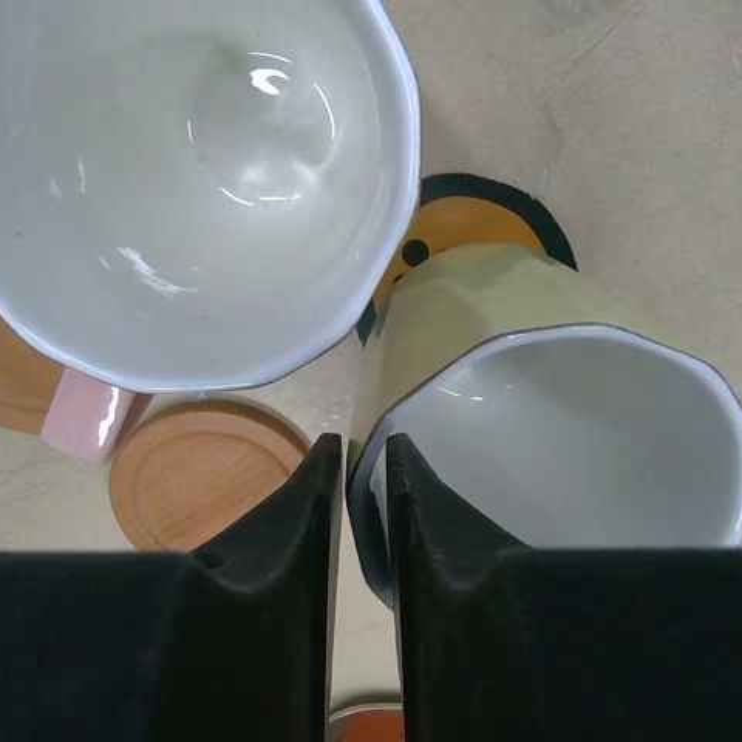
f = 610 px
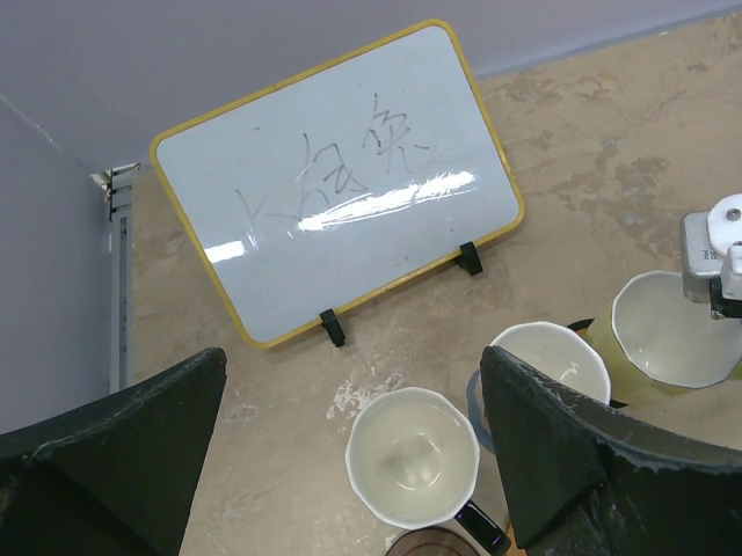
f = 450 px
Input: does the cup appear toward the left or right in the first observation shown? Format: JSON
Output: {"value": "left"}
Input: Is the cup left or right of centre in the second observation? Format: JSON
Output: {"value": "right"}
